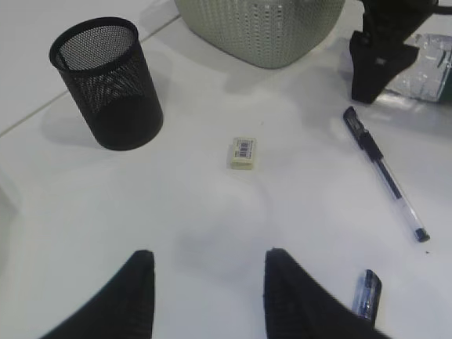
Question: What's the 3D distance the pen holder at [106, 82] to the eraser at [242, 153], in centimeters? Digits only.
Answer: 14.0

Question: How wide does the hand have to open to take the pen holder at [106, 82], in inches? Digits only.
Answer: 3.1

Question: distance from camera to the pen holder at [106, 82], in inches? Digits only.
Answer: 13.5

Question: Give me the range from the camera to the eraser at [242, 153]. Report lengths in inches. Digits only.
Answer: 14.5

